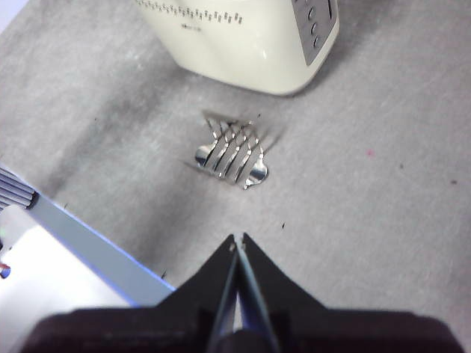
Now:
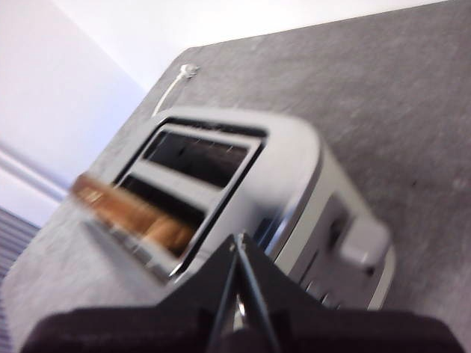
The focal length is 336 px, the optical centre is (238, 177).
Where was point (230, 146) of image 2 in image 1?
out of view
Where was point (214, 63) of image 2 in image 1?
out of view
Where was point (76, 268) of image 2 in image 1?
[37, 85]
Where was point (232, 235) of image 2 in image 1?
on the gripper
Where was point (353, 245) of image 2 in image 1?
out of view
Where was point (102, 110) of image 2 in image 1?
out of view
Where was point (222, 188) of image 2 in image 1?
out of view
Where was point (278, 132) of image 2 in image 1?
out of view
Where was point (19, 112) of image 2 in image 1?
out of view
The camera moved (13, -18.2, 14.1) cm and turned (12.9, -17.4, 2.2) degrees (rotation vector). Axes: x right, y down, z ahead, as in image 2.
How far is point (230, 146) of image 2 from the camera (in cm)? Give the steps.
Same point in image 1: out of view, so can't triangulate
Depth by eye ≈ 25.3 cm
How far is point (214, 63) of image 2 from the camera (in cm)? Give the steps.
Same point in image 1: out of view, so can't triangulate
Depth by eye ≈ 83.4 cm
